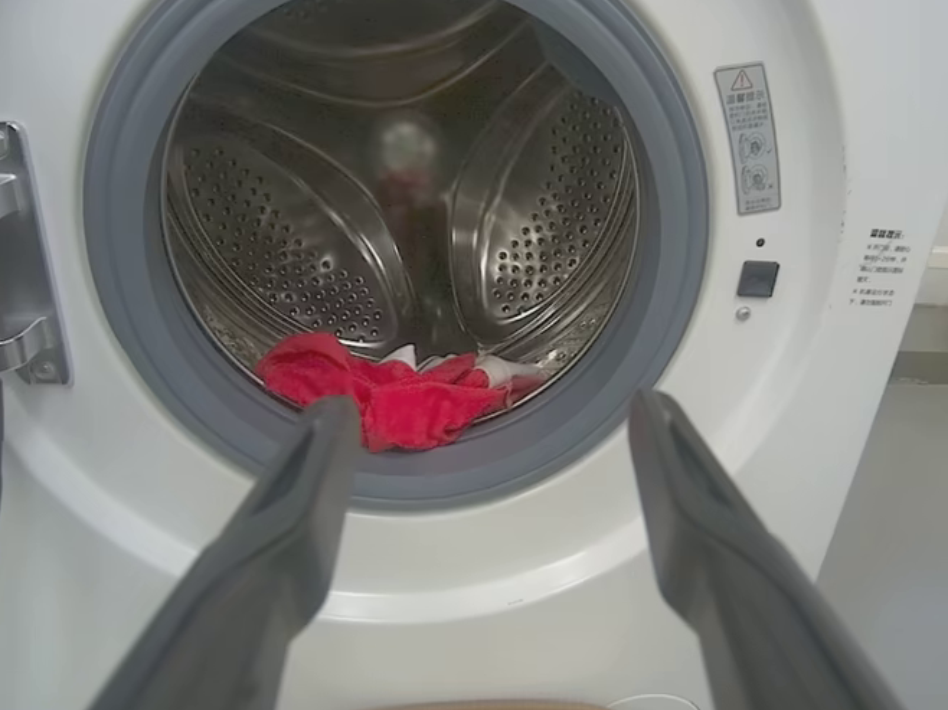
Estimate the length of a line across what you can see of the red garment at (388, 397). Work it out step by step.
True size: about 16.2 cm
Edges: (262, 379), (489, 413)
Size in the image = sqrt((489 - 262)^2 + (413 - 379)^2) = 230 px
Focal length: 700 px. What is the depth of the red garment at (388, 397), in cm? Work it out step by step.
Distance from the camera = focal length * true size / size in the image = 700 * 16.2 / 230 = 49.3 cm
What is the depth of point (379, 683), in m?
0.493
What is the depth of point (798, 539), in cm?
48.0
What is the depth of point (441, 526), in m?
0.463
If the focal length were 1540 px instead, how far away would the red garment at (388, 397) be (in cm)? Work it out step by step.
Distance from the camera = focal length * true size / size in the image = 1540 * 16.2 / 230 = 108.5 cm
